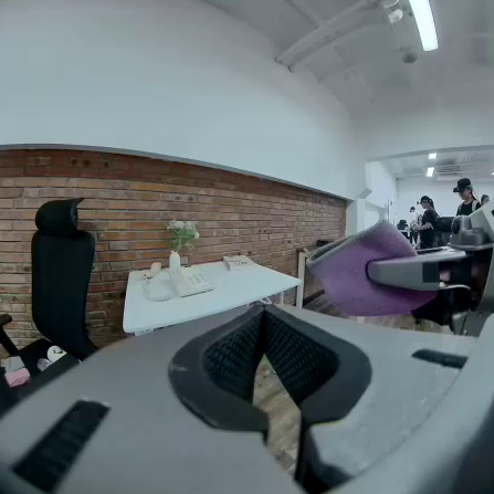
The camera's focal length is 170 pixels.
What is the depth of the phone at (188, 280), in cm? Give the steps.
Physical size ≈ 15.4 cm
Edge pixels: (172, 284), (206, 276)
Apparent size = √((206 − 172)² + (284 − 276)²) = 35 px
Depth = focal length × physical size ÷ apparent size = 170 × 15.4 ÷ 35 = 74.8 cm
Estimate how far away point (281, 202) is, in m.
1.628
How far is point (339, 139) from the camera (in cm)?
220.0
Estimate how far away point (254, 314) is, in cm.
9.6
